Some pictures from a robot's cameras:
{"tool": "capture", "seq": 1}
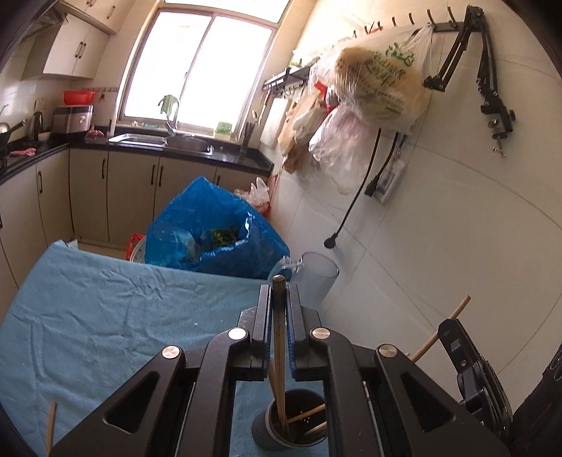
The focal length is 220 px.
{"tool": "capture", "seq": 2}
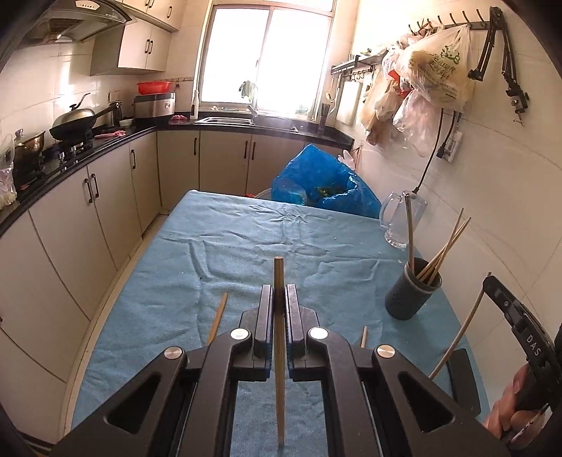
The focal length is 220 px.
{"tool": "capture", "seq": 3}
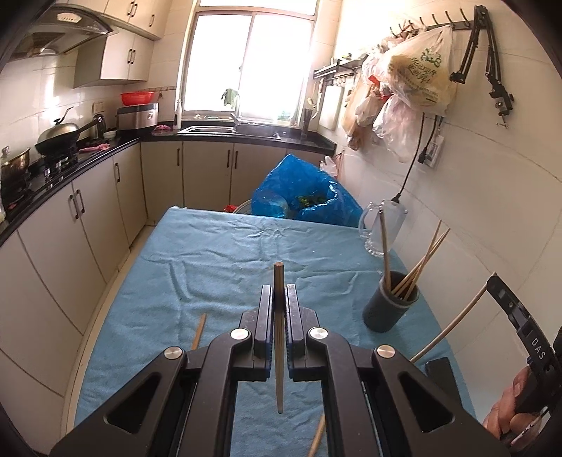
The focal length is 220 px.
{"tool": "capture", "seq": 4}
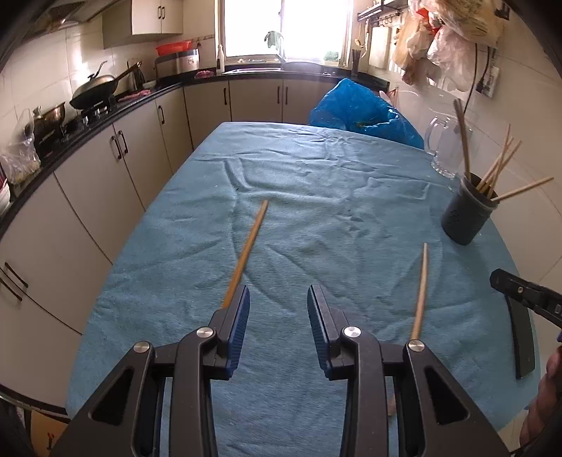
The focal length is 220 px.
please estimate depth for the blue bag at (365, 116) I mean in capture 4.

726 mm.

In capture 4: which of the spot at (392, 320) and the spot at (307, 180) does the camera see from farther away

The spot at (307, 180).

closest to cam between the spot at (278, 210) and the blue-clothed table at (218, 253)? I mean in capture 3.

The blue-clothed table at (218, 253).

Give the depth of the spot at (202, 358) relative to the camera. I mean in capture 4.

64 mm.

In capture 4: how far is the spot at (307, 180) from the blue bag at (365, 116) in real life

617 mm.

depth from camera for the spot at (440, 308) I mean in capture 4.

198 mm.

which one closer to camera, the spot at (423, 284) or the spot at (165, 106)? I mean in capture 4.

The spot at (423, 284).

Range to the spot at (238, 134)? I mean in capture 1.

1671 mm.

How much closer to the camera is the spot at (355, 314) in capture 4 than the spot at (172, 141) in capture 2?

1129 mm.

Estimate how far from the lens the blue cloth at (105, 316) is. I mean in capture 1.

272 mm.

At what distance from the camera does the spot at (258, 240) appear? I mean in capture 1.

624 mm.

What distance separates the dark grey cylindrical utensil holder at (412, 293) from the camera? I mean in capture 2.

315 mm.

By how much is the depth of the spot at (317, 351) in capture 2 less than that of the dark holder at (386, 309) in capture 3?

265 mm.

